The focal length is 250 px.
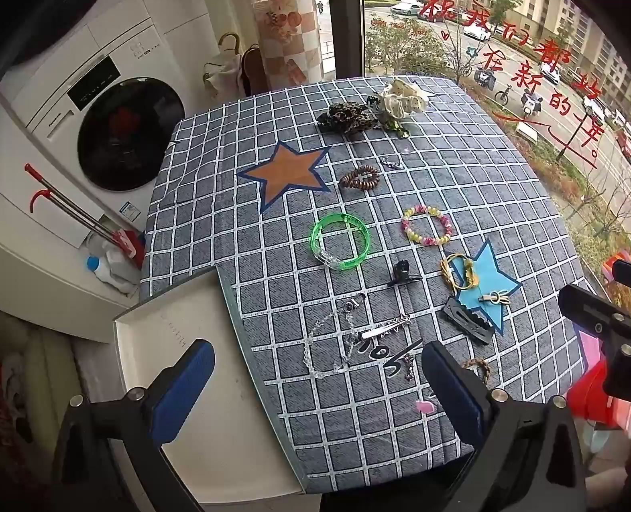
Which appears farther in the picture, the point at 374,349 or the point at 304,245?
the point at 304,245

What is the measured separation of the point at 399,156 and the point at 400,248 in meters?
0.17

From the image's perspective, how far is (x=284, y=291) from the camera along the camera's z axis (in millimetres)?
307

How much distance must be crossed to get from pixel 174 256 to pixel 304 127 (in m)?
0.33

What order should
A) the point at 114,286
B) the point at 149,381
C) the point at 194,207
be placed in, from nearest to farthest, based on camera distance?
the point at 149,381 → the point at 194,207 → the point at 114,286

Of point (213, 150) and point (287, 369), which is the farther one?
point (213, 150)

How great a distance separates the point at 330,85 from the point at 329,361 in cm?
59.2

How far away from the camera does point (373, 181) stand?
0.35 metres

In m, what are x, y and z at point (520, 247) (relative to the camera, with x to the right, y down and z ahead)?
(0.321, -0.020, 0.292)

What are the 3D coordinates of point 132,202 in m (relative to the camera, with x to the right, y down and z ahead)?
(-0.855, -0.264, 0.910)

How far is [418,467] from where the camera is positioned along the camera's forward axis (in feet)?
0.64

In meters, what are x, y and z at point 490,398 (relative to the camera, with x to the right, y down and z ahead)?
(0.060, 0.048, 0.058)

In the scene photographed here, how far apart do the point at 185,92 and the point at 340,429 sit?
3.927 ft

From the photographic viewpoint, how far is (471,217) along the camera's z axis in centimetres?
32.0

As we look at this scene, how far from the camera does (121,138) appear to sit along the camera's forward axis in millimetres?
684

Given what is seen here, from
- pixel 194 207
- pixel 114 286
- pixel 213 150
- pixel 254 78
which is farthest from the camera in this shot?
pixel 114 286

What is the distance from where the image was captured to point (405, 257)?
307 mm

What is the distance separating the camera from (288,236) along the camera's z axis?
13.31 inches

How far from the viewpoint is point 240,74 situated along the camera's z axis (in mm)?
697

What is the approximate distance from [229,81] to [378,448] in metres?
1.07

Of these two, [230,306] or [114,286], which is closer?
[230,306]

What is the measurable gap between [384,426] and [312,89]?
0.67m

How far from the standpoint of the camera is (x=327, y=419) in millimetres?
238
